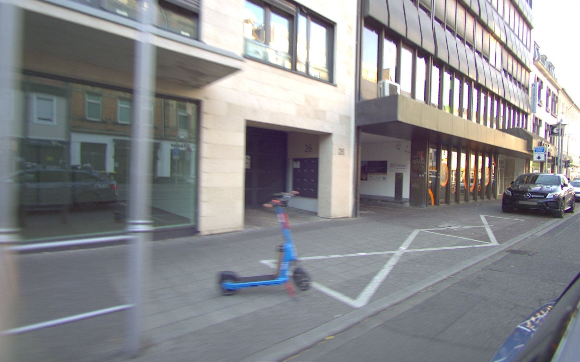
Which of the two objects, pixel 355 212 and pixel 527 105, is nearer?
pixel 355 212

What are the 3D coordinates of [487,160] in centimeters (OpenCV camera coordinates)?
(1235, -102, 1837)

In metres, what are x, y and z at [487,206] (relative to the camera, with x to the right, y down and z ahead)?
(9.41, 1.31, 14.03)

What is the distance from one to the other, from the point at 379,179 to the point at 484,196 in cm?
820

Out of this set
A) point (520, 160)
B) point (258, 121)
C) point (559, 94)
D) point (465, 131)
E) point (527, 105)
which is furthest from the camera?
point (559, 94)

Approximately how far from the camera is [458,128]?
11568 millimetres

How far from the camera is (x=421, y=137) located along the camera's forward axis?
13311mm

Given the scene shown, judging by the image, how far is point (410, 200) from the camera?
546 inches

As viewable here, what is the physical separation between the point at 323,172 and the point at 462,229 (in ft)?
13.9

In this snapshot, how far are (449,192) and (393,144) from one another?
12.3 ft

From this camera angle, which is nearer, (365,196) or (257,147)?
(257,147)

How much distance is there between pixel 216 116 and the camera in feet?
21.9

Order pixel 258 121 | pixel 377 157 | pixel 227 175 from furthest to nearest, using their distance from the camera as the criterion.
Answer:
pixel 377 157
pixel 258 121
pixel 227 175

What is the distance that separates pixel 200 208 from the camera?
21.6 feet

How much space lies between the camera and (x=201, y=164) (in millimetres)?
6535

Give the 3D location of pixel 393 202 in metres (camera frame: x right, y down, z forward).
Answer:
(5.11, 1.16, 14.23)

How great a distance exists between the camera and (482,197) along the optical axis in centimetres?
1830

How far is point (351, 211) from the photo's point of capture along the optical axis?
9977mm

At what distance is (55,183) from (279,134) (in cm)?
812

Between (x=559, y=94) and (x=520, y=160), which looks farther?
(x=559, y=94)

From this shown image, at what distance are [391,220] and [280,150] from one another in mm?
4916

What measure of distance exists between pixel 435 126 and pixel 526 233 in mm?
4096

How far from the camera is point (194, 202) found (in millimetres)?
6635
